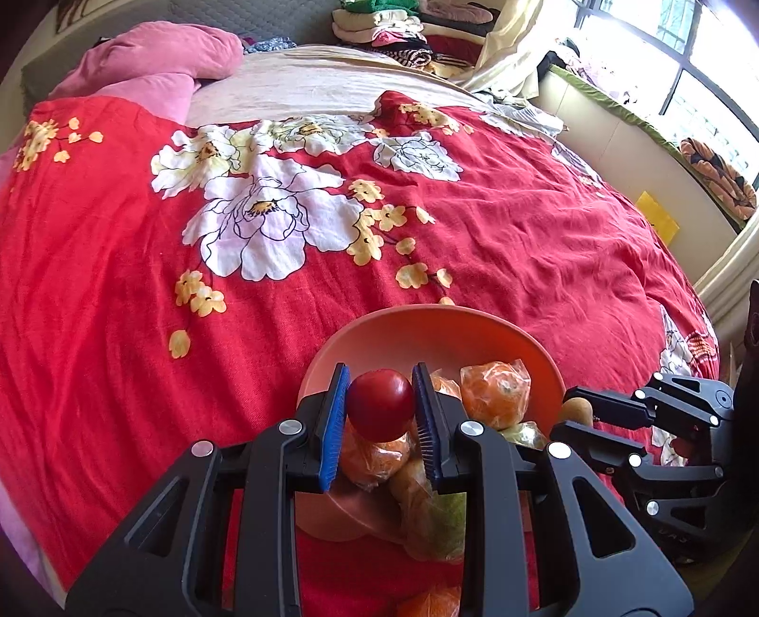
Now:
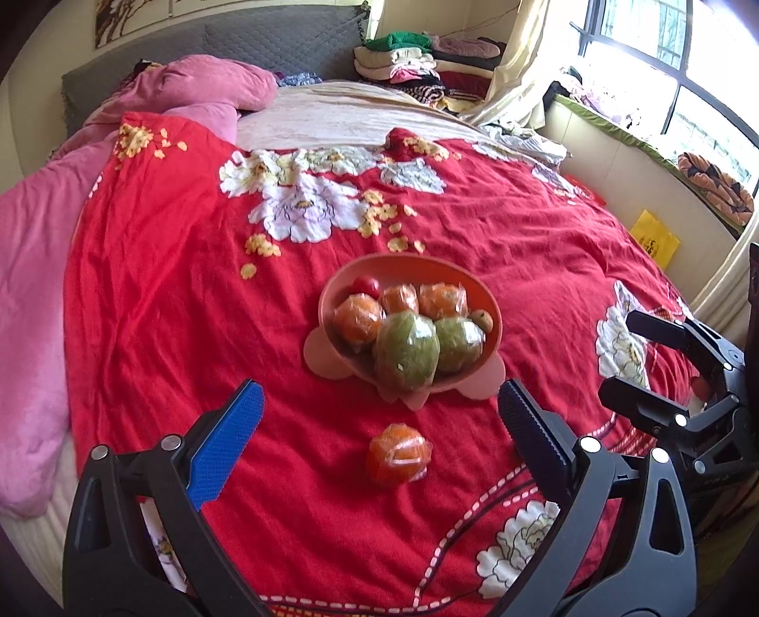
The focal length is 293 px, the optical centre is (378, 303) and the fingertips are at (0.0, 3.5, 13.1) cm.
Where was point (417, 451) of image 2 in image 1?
out of view
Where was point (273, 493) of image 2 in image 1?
out of view
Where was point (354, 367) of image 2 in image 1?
[368, 523]
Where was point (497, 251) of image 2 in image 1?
[548, 280]
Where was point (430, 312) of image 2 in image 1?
[480, 418]
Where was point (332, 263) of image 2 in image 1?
[310, 319]
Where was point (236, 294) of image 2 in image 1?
[164, 391]
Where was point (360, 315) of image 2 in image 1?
[375, 457]
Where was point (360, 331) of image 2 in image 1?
[376, 477]
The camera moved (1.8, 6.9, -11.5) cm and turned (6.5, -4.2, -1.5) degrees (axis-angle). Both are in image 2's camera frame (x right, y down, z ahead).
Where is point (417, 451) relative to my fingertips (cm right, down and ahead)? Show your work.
Same point in image 1: out of view, so can't triangulate
Depth by eye ≈ 16.0 cm
Right of the camera ≈ 2.3 cm
Down from the camera ≈ 9.0 cm
From the fingertips = (right, down, depth) − fingertips = (2.3, 9.0, 16.0) − (0.0, 3.5, 13.1) = (2.3, 5.5, 2.9) cm
Is that point where the fingertips would close? no
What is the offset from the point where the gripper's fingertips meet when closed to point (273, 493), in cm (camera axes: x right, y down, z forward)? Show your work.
Same point in image 1: out of view, so can't triangulate
Depth by eye ≈ 14.8 cm
Right of the camera ≈ -6.7 cm
Down from the camera ≈ 12.1 cm
From the fingertips = (right, down, depth) − fingertips = (-6.7, 12.1, 14.8) − (0.0, 3.5, 13.1) = (-6.7, 8.6, 1.7) cm
Is that point where the fingertips would close? no
